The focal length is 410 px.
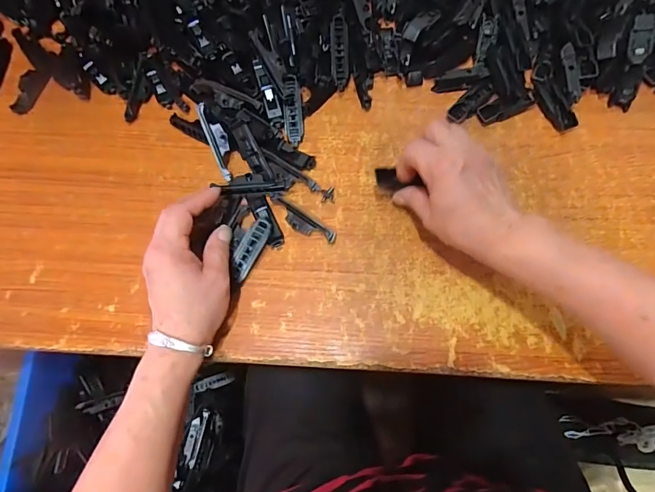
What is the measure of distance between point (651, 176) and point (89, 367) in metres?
0.866

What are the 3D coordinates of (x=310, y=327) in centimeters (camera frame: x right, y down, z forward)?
(-1.6, 7.7, 38.5)

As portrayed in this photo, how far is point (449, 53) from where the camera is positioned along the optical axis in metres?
0.456

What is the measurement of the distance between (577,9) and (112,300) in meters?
0.570

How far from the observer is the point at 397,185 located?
0.396m

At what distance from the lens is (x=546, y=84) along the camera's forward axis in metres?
0.443

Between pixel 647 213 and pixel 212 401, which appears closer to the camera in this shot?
pixel 647 213

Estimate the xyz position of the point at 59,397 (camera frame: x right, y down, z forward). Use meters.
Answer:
(-0.445, 0.251, 0.675)

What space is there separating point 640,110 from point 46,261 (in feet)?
2.143

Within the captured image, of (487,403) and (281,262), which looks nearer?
(281,262)

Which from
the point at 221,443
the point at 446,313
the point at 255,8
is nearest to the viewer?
the point at 446,313

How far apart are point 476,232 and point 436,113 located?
188 mm

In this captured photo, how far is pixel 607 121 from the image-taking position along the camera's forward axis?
0.443 m

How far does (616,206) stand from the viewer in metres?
0.410

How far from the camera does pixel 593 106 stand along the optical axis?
449 millimetres

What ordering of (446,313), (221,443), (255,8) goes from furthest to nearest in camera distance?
1. (221,443)
2. (255,8)
3. (446,313)

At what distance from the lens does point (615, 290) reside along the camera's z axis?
0.281 meters

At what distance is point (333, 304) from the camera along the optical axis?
1.284ft

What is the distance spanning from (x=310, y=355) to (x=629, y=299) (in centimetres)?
25.2

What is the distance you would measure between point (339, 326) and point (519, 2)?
417 millimetres

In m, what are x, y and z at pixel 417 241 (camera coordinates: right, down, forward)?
(0.091, -0.004, 0.408)

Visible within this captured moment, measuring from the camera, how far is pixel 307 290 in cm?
39.8

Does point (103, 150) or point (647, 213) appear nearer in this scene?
point (647, 213)
